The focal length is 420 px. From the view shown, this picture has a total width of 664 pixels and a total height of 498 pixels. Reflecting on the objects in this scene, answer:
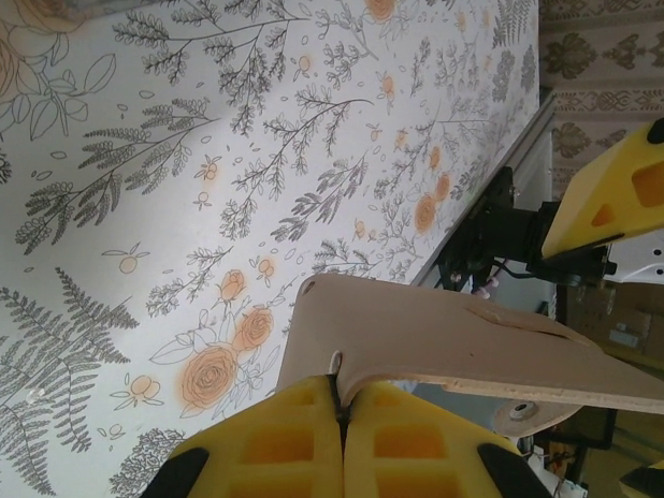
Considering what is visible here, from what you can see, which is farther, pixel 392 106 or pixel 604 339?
pixel 604 339

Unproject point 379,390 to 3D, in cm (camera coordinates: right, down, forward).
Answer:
(0.9, 2.8, 8.3)

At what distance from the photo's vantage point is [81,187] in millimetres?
182

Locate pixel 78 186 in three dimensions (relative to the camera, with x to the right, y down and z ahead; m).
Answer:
(-0.110, -0.027, 0.181)

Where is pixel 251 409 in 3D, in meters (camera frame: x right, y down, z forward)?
(-0.015, 0.029, 0.076)

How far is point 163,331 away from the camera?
226 millimetres

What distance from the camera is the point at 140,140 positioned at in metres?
0.20

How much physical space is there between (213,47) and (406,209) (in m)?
0.23

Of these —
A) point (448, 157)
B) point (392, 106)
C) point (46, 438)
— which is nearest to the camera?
point (46, 438)

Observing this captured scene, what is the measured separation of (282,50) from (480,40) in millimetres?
286

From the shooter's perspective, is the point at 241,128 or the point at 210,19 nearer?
the point at 210,19

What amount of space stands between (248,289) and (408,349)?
7.44 inches

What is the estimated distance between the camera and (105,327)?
0.664ft

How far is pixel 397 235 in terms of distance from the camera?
0.39 m

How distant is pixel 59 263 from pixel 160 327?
0.06 meters

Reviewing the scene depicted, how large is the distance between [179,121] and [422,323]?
0.534 feet

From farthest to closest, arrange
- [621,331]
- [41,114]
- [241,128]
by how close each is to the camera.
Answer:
1. [621,331]
2. [241,128]
3. [41,114]

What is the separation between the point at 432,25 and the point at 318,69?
0.505 ft

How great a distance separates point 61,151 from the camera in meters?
0.17

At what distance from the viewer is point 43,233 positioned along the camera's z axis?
0.17 m

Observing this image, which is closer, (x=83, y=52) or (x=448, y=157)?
(x=83, y=52)

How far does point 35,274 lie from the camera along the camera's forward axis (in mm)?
176

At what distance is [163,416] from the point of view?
23.7cm
